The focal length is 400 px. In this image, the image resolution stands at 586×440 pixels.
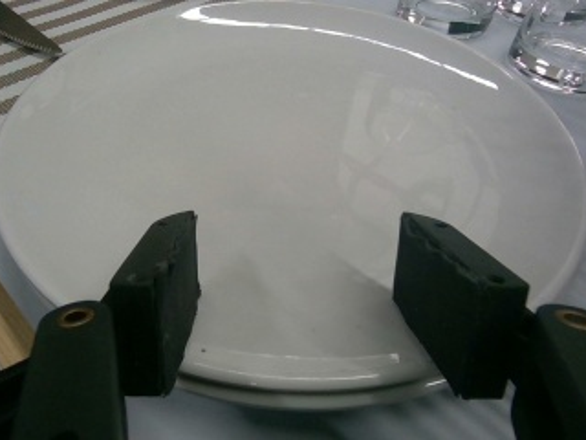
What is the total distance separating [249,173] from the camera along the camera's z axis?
0.505 feet

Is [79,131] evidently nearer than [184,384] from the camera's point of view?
No

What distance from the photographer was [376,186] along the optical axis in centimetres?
15.3

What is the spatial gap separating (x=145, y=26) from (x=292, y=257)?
0.469 ft

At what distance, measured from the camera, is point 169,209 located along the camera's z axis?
13.7 centimetres

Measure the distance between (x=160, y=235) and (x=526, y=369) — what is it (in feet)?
0.225

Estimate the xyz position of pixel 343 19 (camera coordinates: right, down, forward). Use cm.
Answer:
(2.6, -10.3, 20.6)

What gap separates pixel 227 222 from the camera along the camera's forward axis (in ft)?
0.449

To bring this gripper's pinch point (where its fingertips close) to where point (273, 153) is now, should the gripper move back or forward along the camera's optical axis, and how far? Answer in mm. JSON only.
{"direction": "forward", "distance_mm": 49}

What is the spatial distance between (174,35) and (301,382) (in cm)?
17.8

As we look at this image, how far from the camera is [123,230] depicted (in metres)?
0.128

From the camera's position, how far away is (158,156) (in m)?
0.154

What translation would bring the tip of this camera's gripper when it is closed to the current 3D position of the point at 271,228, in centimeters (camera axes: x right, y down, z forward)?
(-0.8, -0.4, 2.4)

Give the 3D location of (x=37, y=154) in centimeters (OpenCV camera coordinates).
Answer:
(-9.0, -2.3, 13.3)

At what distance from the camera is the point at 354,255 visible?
0.131 meters

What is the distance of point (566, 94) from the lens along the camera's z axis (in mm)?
210

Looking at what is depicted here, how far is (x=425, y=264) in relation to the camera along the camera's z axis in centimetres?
8.1

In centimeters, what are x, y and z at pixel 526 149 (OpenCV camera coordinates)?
(8.6, -2.6, 15.4)

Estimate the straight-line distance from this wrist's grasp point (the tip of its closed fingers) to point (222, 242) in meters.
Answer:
0.030

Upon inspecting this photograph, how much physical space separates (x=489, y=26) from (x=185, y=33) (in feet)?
0.622

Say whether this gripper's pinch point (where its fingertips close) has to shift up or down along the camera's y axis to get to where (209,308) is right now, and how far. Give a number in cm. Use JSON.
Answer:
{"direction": "down", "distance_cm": 1.9}

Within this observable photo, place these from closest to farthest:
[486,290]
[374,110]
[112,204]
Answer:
1. [486,290]
2. [112,204]
3. [374,110]

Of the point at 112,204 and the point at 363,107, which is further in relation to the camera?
the point at 363,107

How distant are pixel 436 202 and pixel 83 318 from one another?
124mm

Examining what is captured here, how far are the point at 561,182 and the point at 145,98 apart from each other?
16.5cm

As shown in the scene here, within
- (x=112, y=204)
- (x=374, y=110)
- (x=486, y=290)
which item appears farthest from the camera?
(x=374, y=110)

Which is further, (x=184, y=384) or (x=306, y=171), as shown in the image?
(x=306, y=171)
